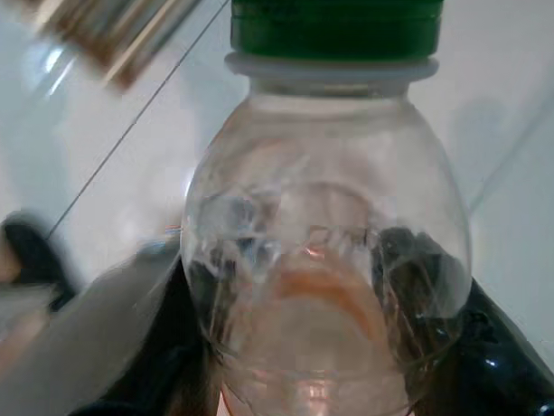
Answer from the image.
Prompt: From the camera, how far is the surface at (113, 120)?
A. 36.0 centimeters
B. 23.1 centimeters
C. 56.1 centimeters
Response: C

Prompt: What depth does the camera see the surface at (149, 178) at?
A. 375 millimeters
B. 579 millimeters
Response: B

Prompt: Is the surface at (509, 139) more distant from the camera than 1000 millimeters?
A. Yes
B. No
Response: B

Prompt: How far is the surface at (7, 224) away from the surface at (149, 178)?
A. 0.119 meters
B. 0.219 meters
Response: B

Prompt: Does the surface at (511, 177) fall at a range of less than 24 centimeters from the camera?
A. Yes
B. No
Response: B

